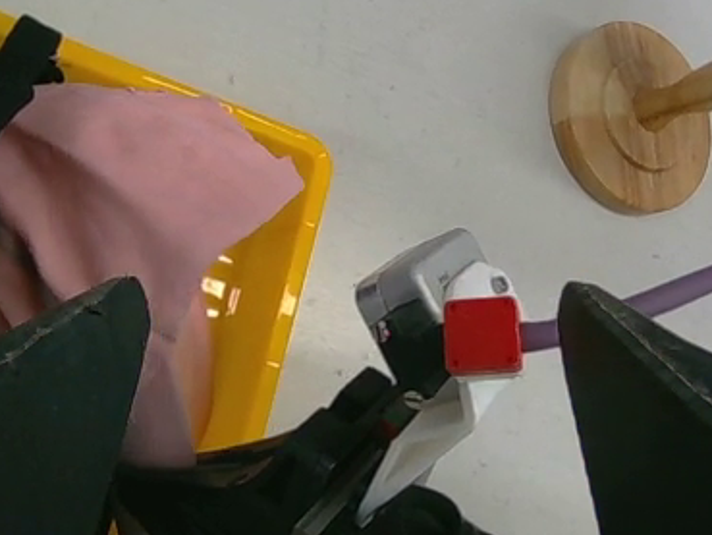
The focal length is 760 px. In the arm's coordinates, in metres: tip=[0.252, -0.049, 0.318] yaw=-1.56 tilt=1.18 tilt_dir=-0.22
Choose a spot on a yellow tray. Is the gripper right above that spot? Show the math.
Yellow tray: at (251, 288)
Going straight down, the gripper lands at: (100, 358)
Error right in the image ~ 0.078 m
Error up in the image ~ 0.041 m
Image right, in the arm's axes = (cos(yaw), sin(yaw)) = (cos(-1.56), sin(-1.56)) = (0.011, -1.000)
Image up, in the arm's axes = (-sin(yaw), cos(yaw)) = (1.000, 0.011)
Move = error right * image right + error up * image up = 0.078 * (0.011, -1.000) + 0.041 * (1.000, 0.011) = (0.042, -0.078) m
Goal = tip + move = (0.252, -0.049) + (0.042, -0.078) = (0.294, -0.127) m
Length of the move = sqrt(0.042**2 + (-0.078)**2) = 0.089 m
Lined up (within 0.02 m)? 0.089 >= 0.02, so no
